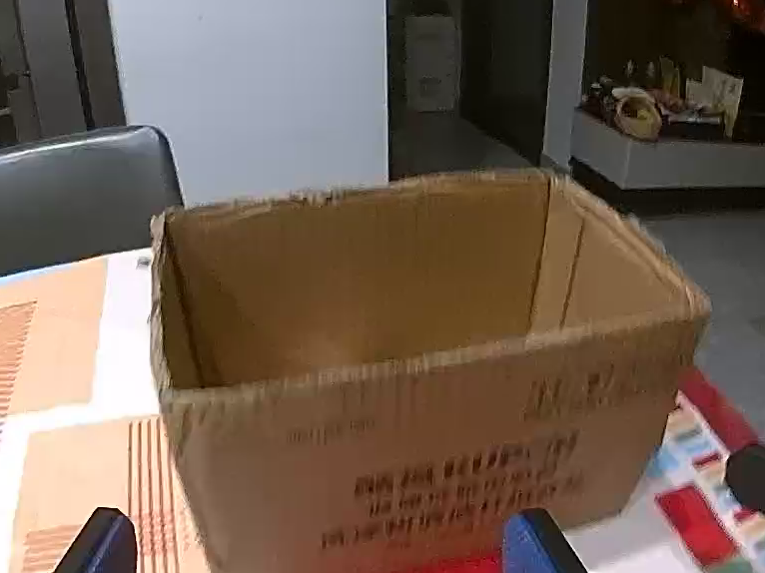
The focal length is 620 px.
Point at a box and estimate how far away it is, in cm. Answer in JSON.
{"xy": [417, 368], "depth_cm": 20.8}
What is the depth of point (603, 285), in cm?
31.2
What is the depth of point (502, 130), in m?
3.007
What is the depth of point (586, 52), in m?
2.089
